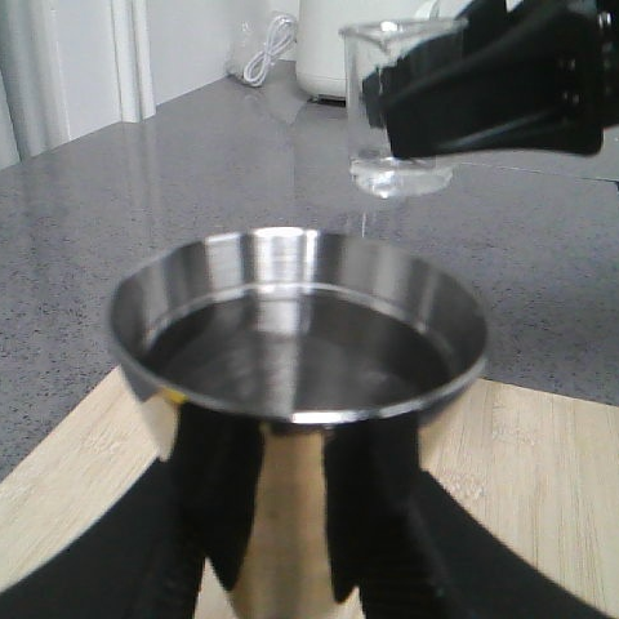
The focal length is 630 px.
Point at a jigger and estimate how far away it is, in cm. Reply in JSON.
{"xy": [302, 351], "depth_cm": 9.8}
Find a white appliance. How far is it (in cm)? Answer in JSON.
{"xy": [319, 67], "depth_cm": 97.7}
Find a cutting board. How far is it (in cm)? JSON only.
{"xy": [565, 476], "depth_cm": 28.8}
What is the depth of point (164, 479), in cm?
8.9
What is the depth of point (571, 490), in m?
0.281
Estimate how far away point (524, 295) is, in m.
0.473
